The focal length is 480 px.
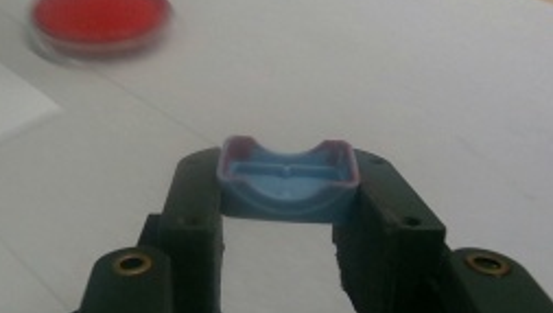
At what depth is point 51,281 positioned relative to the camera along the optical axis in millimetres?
153

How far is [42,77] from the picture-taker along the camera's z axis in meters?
0.232

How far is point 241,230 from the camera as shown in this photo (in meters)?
0.180

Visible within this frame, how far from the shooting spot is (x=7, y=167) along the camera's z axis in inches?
7.33

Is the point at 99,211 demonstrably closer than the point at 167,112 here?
Yes

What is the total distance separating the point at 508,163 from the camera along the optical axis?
0.231 metres

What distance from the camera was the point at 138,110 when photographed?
8.79 inches

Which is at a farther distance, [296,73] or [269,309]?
[296,73]

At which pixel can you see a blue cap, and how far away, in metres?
(287,180), 0.081 metres

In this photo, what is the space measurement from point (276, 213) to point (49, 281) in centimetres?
11.2

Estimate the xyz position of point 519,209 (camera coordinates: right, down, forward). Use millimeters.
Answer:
(102, 22, 210)

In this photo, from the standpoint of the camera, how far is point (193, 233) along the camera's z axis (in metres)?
0.061

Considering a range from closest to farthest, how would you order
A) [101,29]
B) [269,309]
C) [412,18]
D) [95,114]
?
[269,309] → [95,114] → [101,29] → [412,18]

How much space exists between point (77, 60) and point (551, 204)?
23.7 cm

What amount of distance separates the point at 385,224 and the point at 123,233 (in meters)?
0.124

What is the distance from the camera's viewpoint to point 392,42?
0.990ft

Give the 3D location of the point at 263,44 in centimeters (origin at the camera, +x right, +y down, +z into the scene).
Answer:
(-0.8, -6.6, 28.1)

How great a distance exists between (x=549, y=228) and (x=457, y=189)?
38 mm
